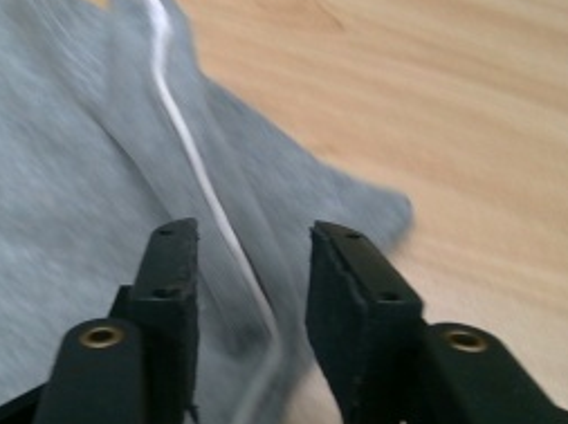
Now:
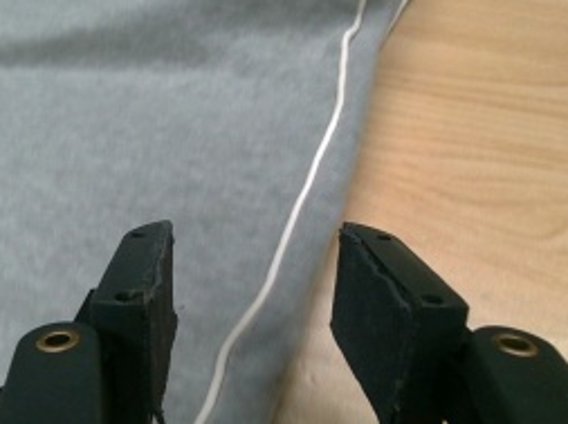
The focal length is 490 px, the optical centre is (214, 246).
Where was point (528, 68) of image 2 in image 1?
[549, 242]
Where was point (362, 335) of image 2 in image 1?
on the gripper
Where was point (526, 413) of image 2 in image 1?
on the gripper
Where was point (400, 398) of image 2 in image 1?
on the gripper
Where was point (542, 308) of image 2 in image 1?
out of view
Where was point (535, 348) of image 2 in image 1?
on the gripper
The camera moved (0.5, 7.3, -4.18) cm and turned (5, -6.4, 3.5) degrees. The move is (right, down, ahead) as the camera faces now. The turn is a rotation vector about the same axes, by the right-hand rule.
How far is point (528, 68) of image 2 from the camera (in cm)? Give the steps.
Match in image 1: (549, 242)
Lens distortion: small
With the camera's turn undone = (549, 242) rotated by (-5, 6.4, -3.5) degrees = (637, 262)
Parallax in y = 262 - 68 = 194 px
Pixels from centre = 262 - 246 = 16 px
Depth = (focal length · move down - pixels from centre · move ahead) / parallax = (490 · 7.3 - 16 · (-4.18)) / 194 = (3577 - (-66.88)) / 194 = 3643.88 / 194 = 18.8 cm
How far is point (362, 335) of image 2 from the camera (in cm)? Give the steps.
Match in image 1: it moves with the camera, so can't triangulate
Depth by eye ≈ 9.1 cm
